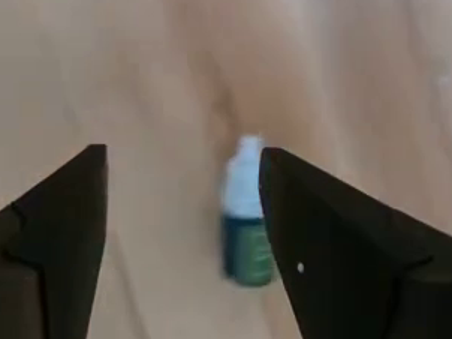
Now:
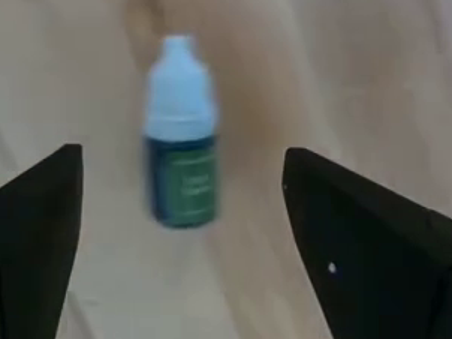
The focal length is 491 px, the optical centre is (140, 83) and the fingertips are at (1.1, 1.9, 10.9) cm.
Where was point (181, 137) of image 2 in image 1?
[252, 214]
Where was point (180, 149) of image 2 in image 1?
[249, 224]
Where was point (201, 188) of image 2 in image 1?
[265, 255]
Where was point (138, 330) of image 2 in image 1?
out of view
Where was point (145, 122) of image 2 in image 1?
[222, 202]
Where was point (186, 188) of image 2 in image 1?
[255, 254]
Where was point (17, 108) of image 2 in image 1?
[123, 188]
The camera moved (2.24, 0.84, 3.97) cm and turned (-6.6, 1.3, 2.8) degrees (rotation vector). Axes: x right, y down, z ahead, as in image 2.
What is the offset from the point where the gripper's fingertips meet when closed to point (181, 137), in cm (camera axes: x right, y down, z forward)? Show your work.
Same point in image 1: (252, 214)
Lens distortion: small
With the camera's turn undone = (252, 214) rotated by (6.6, -1.3, -2.8) degrees = (243, 149)
Parallax in x = 243 - 181 = 62 px
Pixels from centre = 243 - 140 = 103 px
Depth = (focal length * move right - pixels from centre * move ahead) / parallax = (491 * 2.24 - 103 * 3.97) / 62 = (1099.84 - 408.91) / 62 = 690.93 / 62 = 11.1 cm
Right of the camera = (x - centre x) * depth / focal length = (181 - 140) * 11.1 / 491 = 0.9 cm
Down from the camera = (y - centre y) * depth / focal length = (137 - 83) * 11.1 / 491 = 1.2 cm
Offset = (right, down, depth) - fingertips = (0.9, 1.2, 11.1) - (1.1, 1.9, 10.9) = (-0.2, -0.7, 0.2) cm
Would closing now pinch that exact spot? yes
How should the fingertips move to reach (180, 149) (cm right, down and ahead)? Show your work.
Same point in image 1: (249, 224)
Lens distortion: small
With the camera's turn undone = (249, 224) rotated by (6.6, -1.3, -2.8) degrees = (240, 159)
Parallax in x = 240 - 180 = 60 px
Pixels from centre = 240 - 140 = 100 px
Depth = (focal length * move right - pixels from centre * move ahead) / parallax = (491 * 2.24 - 100 * 3.97) / 60 = (1099.84 - 397) / 60 = 702.84 / 60 = 11.7 cm
Right of the camera = (x - centre x) * depth / focal length = (180 - 140) * 11.7 / 491 = 1.0 cm
Down from the camera = (y - centre y) * depth / focal length = (149 - 83) * 11.7 / 491 = 1.6 cm
Offset = (right, down, depth) - fingertips = (1.0, 1.6, 11.7) - (1.1, 1.9, 10.9) = (-0.1, -0.3, 0.8) cm
Would closing now pinch that exact spot? maybe
